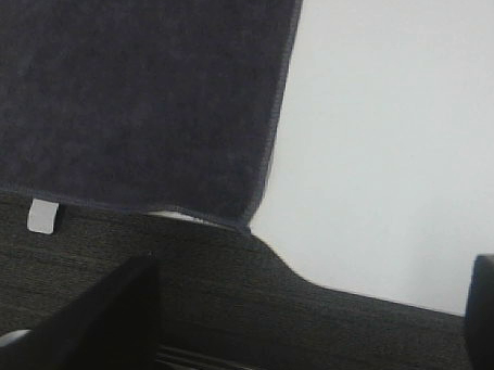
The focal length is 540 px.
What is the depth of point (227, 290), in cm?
104.5
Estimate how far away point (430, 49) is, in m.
0.36
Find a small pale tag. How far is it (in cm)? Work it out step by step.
Pixel: (41, 216)
Endpoints: (29, 214), (54, 219)
Size in pixels = sqrt((54 - 29)^2 + (219 - 214)^2) = 25 px
True size: about 5.6 cm
Distance from the camera = focal length * true size / size in pixels = 540 * 5.6 / 25 = 121.0 cm
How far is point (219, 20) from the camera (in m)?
0.39
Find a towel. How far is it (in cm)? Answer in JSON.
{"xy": [128, 42], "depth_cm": 39.0}
